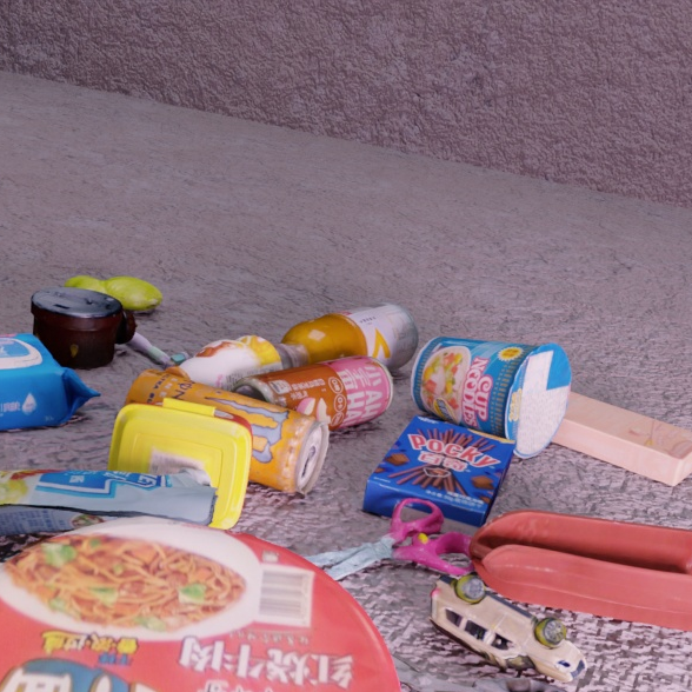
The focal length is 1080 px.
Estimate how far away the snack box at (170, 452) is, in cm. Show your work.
Edges: (115, 420), (247, 486)
Actual size: about 9.9 cm
Size in the image = sqrt((247 - 115)^2 + (486 - 420)^2) = 148 px
Distance = focal length * actual size / size in the image = 1080 * 9.9 / 148 = 72.2 cm
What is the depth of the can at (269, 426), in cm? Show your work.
Edges: (125, 399), (324, 462)
Actual size: about 15.3 cm
Size in the image = sqrt((324 - 125)^2 + (462 - 399)^2) = 209 px
Distance = focal length * actual size / size in the image = 1080 * 15.3 / 209 = 79.1 cm
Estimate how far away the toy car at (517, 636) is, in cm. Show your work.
Edges: (432, 591), (584, 671)
Actual size: about 9.6 cm
Size in the image = sqrt((584 - 432)^2 + (671 - 591)^2) = 172 px
Distance = focal length * actual size / size in the image = 1080 * 9.6 / 172 = 60.3 cm
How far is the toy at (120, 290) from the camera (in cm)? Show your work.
Edges: (75, 276), (157, 307)
Actual size: about 9.3 cm
Size in the image = sqrt((157 - 75)^2 + (307 - 276)^2) = 88 px
Distance = focal length * actual size / size in the image = 1080 * 9.3 / 88 = 114.1 cm
